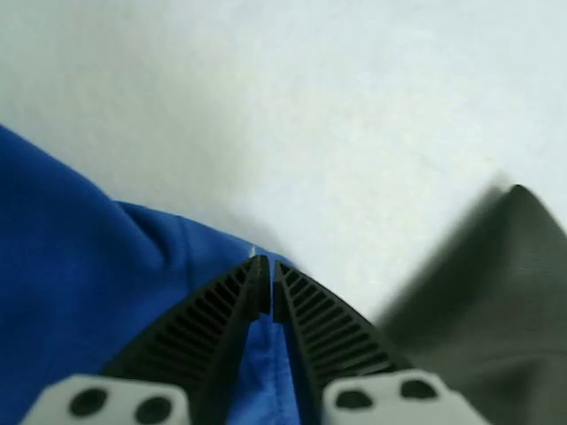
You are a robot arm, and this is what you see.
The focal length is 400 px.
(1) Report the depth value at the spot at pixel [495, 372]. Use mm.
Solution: 187 millimetres
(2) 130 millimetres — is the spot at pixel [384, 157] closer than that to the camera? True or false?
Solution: false
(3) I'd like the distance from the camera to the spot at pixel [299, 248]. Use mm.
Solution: 164 millimetres
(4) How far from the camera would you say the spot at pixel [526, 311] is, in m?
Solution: 0.191 metres
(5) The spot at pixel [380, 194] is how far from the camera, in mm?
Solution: 170 millimetres
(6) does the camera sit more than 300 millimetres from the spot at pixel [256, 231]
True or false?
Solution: false
